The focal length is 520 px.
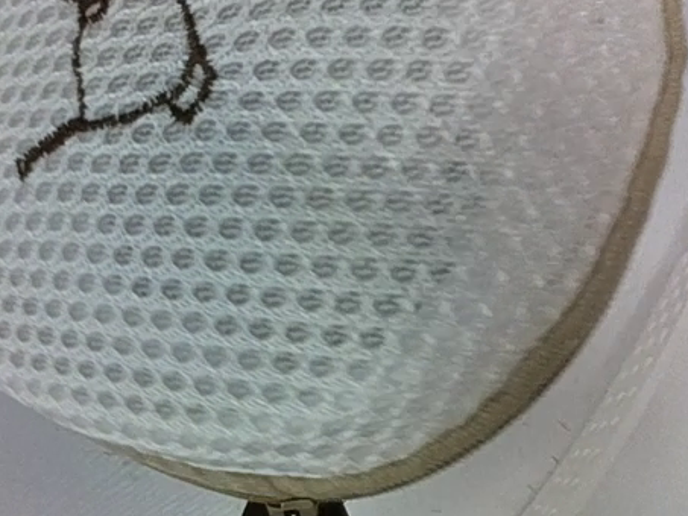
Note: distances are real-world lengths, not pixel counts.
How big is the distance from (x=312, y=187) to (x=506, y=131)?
0.029 m

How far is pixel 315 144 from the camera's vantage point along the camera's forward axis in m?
0.072

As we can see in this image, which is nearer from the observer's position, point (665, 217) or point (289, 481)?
point (289, 481)

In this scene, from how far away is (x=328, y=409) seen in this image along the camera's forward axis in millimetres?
74

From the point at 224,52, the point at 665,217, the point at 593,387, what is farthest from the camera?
the point at 665,217

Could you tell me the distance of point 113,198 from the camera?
0.073 metres

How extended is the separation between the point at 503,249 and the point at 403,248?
0.014 metres

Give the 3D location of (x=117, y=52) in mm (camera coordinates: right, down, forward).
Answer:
(-34, -32, 70)

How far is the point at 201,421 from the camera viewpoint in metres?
0.075

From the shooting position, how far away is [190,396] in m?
0.076

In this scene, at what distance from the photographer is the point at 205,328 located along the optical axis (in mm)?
75

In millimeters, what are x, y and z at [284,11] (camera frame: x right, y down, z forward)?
(-8, -36, 70)

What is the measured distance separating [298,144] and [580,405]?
0.229 meters

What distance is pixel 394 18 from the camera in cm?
7.1

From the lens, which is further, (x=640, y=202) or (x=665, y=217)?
(x=665, y=217)

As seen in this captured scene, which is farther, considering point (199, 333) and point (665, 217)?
point (665, 217)

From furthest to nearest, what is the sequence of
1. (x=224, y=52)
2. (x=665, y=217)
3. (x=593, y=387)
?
(x=665, y=217) > (x=593, y=387) > (x=224, y=52)

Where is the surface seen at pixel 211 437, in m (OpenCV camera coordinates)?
(-0.020, 0.028, 0.075)

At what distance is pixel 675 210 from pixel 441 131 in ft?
0.881

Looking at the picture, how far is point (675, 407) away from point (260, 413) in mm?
250

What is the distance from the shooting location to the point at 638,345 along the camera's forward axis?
235 millimetres

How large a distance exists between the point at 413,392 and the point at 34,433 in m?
0.292

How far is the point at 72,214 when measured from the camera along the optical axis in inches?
2.91
